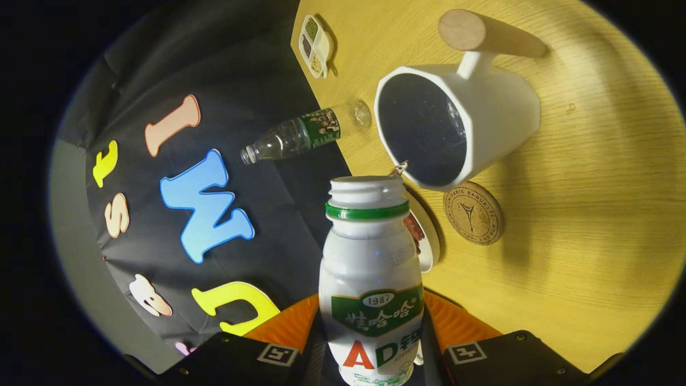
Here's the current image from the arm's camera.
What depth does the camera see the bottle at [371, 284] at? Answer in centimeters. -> Roughly 8.8cm.
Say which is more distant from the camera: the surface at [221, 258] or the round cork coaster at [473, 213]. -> The surface at [221, 258].
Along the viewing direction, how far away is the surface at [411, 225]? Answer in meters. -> Roughly 0.366m.
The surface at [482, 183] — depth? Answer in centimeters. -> Roughly 20.5cm.
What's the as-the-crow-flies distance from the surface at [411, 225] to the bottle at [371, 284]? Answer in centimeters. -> Roughly 29.8cm.
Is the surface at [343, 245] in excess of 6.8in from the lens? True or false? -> False.
